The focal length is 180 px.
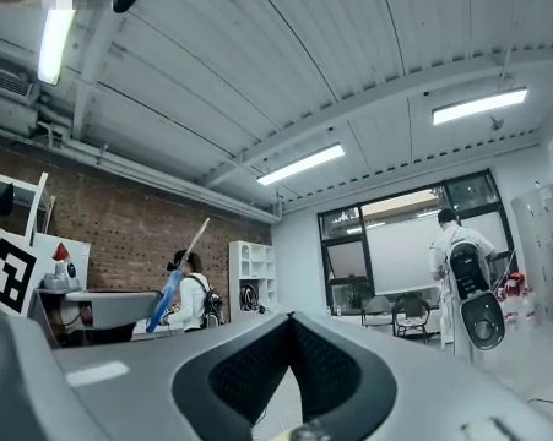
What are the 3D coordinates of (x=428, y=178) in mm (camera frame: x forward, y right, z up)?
(2667, 2680, 772)

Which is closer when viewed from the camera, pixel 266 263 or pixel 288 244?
pixel 266 263

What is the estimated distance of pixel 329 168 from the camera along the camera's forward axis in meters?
2.894

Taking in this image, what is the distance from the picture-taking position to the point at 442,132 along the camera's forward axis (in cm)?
188.8

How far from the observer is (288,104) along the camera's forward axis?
5.679 feet

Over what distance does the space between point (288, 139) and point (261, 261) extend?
2.297 m

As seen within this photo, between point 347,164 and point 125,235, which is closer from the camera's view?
point 125,235

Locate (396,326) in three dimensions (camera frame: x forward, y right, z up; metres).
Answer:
(2.258, 1.804, -1.616)

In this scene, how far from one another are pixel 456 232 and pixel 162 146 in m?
3.332

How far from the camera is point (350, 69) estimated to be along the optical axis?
131.6cm

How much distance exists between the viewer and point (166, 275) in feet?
7.591

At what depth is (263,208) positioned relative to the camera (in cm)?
436.4

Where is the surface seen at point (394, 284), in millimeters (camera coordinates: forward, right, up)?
(2803, 2057, -1134)

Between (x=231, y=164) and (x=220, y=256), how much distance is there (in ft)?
5.036

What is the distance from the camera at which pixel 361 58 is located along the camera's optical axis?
119.6 centimetres

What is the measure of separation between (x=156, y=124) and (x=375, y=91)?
233.3 centimetres

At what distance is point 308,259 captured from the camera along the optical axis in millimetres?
3739

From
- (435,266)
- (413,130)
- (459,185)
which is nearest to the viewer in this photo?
(435,266)

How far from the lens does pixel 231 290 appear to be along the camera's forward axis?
297.1 centimetres

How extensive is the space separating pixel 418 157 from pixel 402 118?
110.8cm

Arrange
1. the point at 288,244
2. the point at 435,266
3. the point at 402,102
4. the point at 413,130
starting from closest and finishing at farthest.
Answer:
the point at 435,266, the point at 402,102, the point at 413,130, the point at 288,244

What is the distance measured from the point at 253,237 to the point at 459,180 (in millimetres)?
4089
